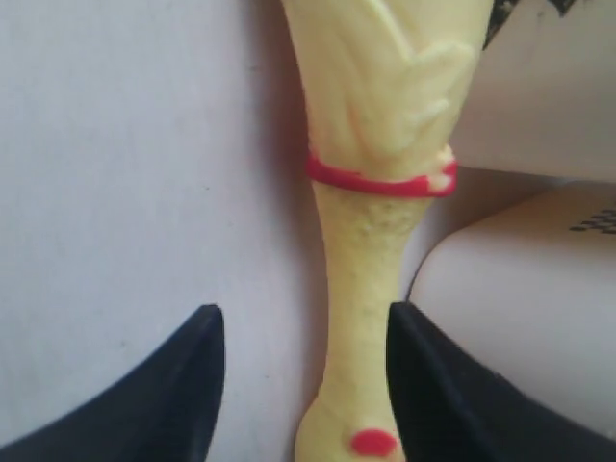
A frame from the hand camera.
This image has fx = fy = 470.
A string stretched from point (345, 345) to point (45, 199) would measure 10.1 centimeters.
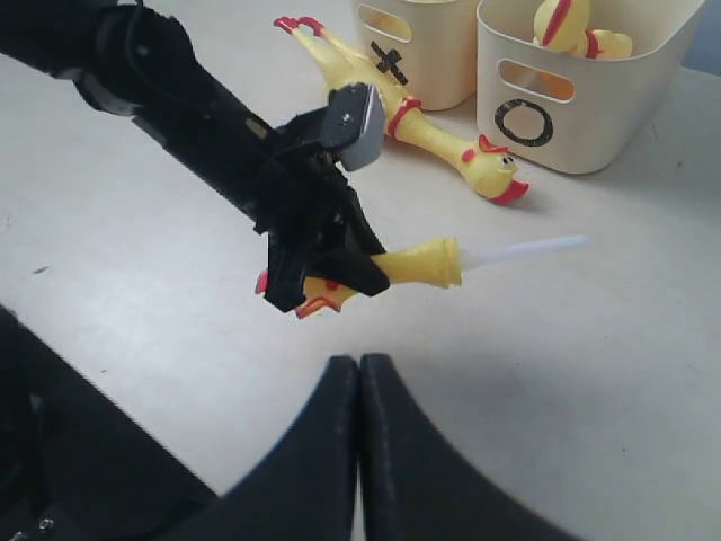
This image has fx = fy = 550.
A string stretched from point (425, 132) to point (531, 237) would measure 16.0 centimeters.
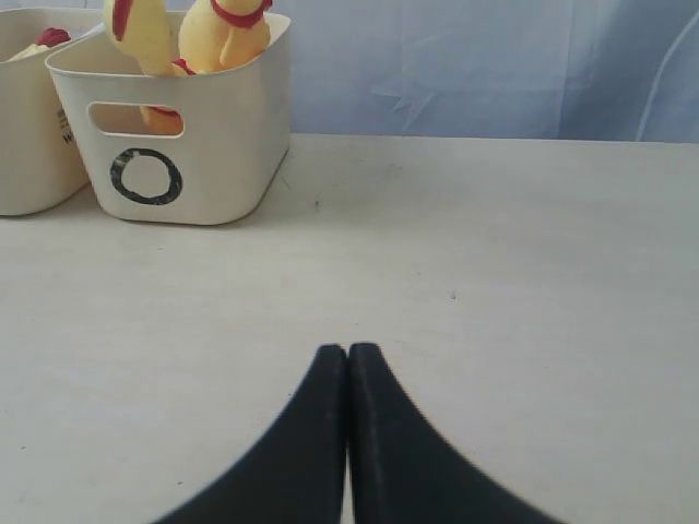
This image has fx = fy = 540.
A string stretched from point (653, 366) to point (191, 234) would measure 37.8 centimeters.
